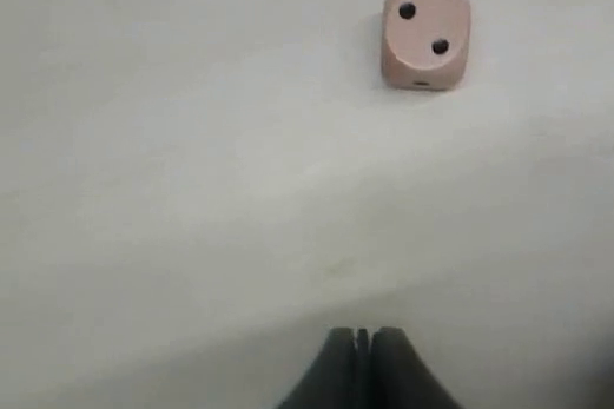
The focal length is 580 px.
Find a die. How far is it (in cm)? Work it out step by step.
Position in the image: (426, 19)
Edge pixels: (382, 38), (468, 38)
Size in the image = 468 − 382 = 86 px
Real size ≈ 2.8 cm
Depth = focal length × real size / size in the image = 580 × 2.8 / 86 = 18.9 cm
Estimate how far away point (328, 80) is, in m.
0.22
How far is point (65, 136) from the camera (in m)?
0.23
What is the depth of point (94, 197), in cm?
23.0
